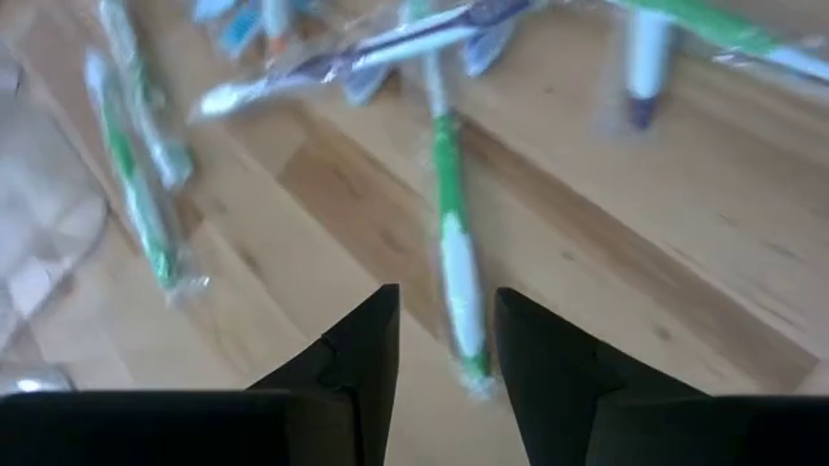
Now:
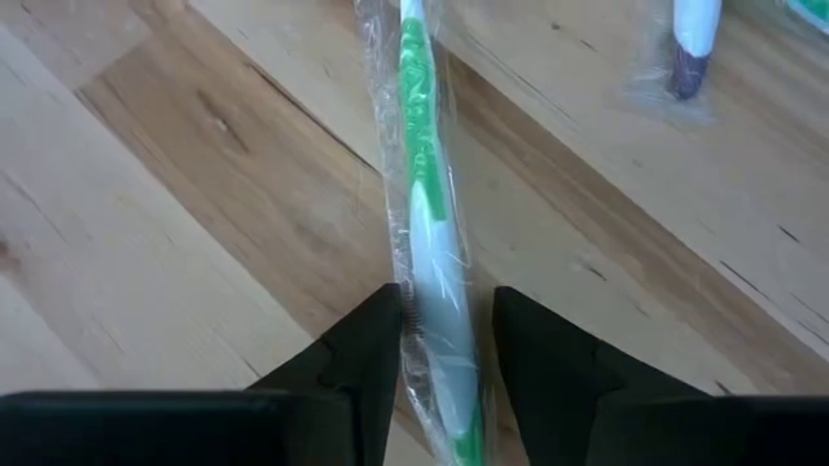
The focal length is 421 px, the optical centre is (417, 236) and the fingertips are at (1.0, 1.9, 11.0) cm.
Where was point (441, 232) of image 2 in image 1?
[462, 241]
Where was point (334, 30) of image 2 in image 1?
[406, 122]
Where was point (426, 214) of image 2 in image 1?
[455, 230]
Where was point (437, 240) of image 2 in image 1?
[460, 247]
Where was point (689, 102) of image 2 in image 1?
[644, 132]
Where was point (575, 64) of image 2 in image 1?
[560, 115]
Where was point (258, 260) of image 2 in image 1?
[372, 259]
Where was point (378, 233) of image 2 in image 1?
[431, 243]
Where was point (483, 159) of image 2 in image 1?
[496, 191]
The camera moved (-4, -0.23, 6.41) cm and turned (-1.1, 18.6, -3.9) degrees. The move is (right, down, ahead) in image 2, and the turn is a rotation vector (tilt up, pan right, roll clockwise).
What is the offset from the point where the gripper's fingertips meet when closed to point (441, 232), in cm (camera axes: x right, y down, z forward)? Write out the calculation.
In image 1: (462, 241)
Lens distortion: small
Without the rotation = (462, 241) rotated by (1.1, -18.6, 3.9) degrees = (324, 231)
Disparity in x = 324 - 441 = -117 px
Pixels from centre = 324 - 417 = -93 px
Depth = (focal length · move right - pixels from centre · move ahead) / disparity = (421 · (-4) - (-93) · 6.41) / (-117) = (-1684 - (-596.13)) / (-117) = -1087.87 / (-117) = 9.3 cm
Right of the camera = (x - centre x) · depth / focal length = (441 - 417) · 9.3 / 421 = 0.5 cm
Down from the camera = (y - centre y) · depth / focal length = (232 - 236) · 9.3 / 421 = -0.1 cm
From the fingertips = (right, down, depth) - fingertips = (0.5, -0.1, 9.3) - (1.0, 1.9, 11.0) = (-0.5, -2.0, -1.7) cm
Would closing now pinch that exact spot? no
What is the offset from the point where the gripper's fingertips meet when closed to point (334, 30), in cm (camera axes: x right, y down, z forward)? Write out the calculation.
In image 1: (406, 122)
Lens distortion: small
Without the rotation = (406, 122) rotated by (1.1, -18.6, 3.9) degrees = (272, 101)
Disparity in y = 101 - 30 = 71 px
Pixels from centre = 101 - 236 = -135 px
Depth = (focal length · move down - pixels from centre · move ahead) / disparity = (421 · (-0.23) - (-135) · 6.41) / 71 = (-96.83 - (-865.35)) / 71 = 768.52 / 71 = 10.8 cm
Right of the camera = (x - centre x) · depth / focal length = (334 - 417) · 10.8 / 421 = -2.1 cm
Down from the camera = (y - centre y) · depth / focal length = (30 - 236) · 10.8 / 421 = -5.3 cm
From the fingertips = (right, down, depth) - fingertips = (-2.1, -5.3, 10.8) - (1.0, 1.9, 11.0) = (-3.1, -7.2, -0.2) cm
Would closing now pinch that exact spot? no
